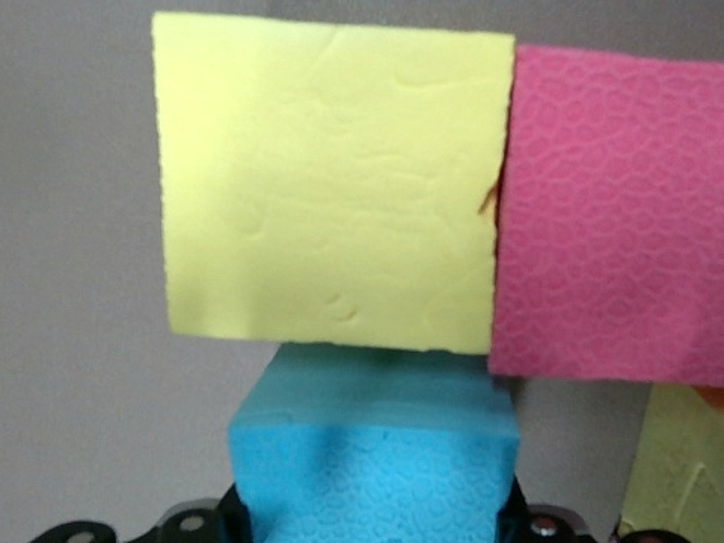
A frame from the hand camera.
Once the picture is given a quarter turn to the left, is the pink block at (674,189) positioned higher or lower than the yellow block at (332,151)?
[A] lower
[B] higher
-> [B] higher
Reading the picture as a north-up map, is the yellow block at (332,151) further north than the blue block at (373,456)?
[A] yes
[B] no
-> [A] yes
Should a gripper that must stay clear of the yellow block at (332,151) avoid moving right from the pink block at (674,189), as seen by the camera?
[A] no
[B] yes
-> [A] no
